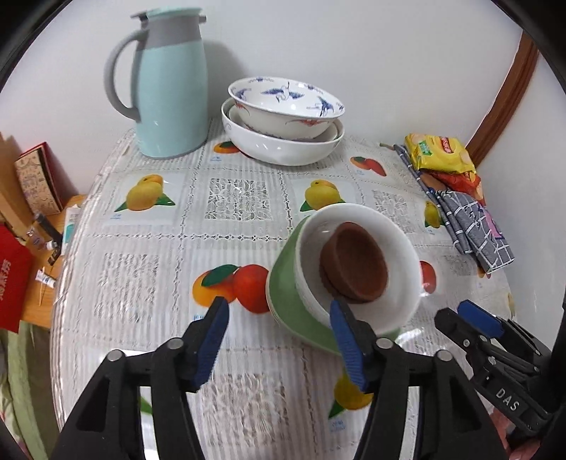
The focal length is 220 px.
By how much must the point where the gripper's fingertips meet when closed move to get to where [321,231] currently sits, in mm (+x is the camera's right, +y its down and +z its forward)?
(36, -47, 52)

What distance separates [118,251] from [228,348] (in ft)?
0.538

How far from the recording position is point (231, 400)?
0.154 metres

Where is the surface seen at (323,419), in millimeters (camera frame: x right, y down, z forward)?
(42, 164, 156)

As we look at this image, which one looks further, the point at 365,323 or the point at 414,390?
the point at 414,390

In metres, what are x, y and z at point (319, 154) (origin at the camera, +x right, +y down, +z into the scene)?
(0.056, -0.129, 0.282)

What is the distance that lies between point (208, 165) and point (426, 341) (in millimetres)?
389

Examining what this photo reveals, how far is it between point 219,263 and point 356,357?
0.573ft

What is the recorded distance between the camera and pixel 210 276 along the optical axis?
21.1 cm

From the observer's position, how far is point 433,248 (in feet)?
0.990

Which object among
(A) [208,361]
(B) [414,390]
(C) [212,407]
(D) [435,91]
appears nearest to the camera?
(A) [208,361]

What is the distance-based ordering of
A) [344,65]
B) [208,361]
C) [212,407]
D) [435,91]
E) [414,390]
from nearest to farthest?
[208,361]
[212,407]
[414,390]
[344,65]
[435,91]

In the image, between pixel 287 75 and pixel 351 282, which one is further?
pixel 287 75

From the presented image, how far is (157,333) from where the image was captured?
17.0 centimetres

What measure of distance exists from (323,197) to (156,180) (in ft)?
0.773

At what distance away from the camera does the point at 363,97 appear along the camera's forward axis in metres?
0.370

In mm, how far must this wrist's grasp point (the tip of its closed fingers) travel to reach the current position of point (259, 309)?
82

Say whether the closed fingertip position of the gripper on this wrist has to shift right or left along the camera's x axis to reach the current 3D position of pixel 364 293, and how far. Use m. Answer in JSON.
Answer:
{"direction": "right", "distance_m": 0.070}

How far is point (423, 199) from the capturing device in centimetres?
36.0

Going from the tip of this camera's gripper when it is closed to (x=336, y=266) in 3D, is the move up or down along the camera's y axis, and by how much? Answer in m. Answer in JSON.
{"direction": "up", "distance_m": 0.020}

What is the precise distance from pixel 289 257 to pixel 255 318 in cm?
6.7

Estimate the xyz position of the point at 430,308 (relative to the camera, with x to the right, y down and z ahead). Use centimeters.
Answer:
(21.0, 8.7, 24.1)

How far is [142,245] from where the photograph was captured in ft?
0.687

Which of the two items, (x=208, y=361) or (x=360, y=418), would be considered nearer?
(x=208, y=361)

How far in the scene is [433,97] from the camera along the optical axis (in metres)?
0.350

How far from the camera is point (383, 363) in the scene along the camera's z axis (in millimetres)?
66

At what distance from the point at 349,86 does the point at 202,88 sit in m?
0.299
